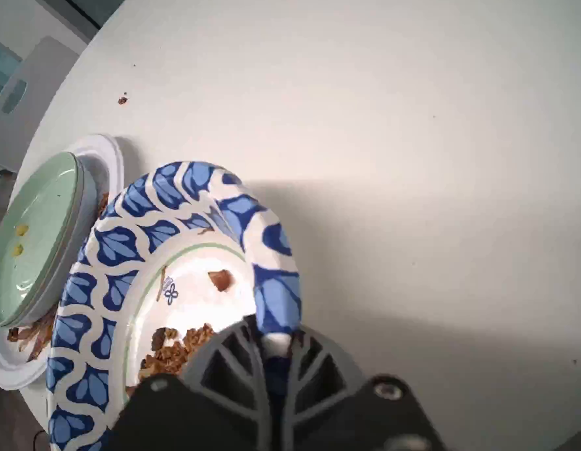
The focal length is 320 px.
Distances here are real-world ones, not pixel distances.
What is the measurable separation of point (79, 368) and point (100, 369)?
1.2 cm

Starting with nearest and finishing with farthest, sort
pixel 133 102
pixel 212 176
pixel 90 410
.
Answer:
pixel 212 176
pixel 90 410
pixel 133 102

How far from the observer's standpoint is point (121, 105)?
351 millimetres

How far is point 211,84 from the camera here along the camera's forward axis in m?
0.27

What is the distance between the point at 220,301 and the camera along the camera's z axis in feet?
0.52

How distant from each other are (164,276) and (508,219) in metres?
0.17

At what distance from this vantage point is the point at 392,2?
203mm

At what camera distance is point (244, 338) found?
0.10 metres

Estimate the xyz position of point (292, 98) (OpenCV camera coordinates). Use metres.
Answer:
(0.002, -0.085, 0.210)

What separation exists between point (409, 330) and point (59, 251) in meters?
0.25

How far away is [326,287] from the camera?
14.7 centimetres

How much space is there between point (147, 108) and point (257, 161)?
7.30 inches

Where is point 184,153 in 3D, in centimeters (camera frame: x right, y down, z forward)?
(-8.3, -5.7, 24.6)

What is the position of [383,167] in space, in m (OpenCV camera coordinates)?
(0.046, -0.029, 0.158)

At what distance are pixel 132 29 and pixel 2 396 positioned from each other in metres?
2.53

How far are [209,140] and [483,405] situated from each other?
22.5cm

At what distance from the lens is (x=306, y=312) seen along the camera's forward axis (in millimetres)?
147

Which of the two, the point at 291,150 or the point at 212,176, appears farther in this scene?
the point at 291,150

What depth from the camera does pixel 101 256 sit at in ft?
0.59

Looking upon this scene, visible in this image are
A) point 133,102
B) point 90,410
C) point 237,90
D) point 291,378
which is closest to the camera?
point 291,378

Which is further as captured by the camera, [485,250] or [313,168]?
[313,168]

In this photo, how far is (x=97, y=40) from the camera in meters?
0.57

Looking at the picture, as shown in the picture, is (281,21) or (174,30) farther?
(174,30)
